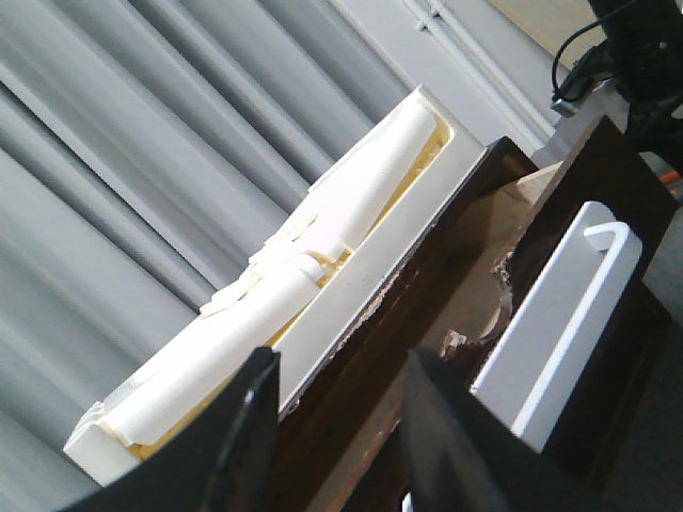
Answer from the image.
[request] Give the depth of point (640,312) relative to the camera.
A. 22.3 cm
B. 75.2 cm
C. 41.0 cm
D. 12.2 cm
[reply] C
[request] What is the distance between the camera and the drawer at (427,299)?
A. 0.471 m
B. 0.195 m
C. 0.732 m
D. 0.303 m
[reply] A
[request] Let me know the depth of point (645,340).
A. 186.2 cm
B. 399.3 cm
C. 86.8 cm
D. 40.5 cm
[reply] D
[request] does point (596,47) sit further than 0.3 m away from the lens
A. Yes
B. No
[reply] A
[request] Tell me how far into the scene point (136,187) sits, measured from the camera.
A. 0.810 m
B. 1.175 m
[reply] A
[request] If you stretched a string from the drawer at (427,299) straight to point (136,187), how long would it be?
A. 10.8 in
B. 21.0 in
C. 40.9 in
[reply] B
